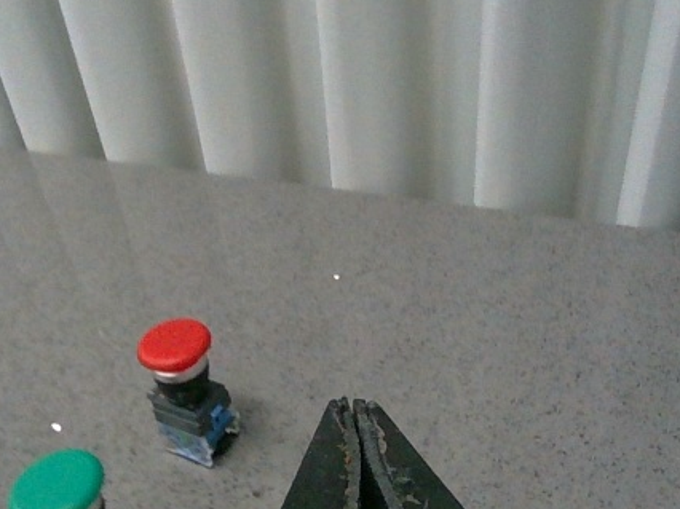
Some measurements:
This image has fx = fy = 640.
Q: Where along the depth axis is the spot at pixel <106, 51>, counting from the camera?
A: 64.9 centimeters
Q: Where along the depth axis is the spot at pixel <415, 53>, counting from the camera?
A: 57.4 centimeters
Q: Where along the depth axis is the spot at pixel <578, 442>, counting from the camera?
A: 34.1 centimeters
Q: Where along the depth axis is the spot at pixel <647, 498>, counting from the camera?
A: 31.0 centimeters
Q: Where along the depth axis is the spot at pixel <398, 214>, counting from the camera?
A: 57.0 centimeters
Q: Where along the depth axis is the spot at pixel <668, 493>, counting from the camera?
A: 31.2 centimeters
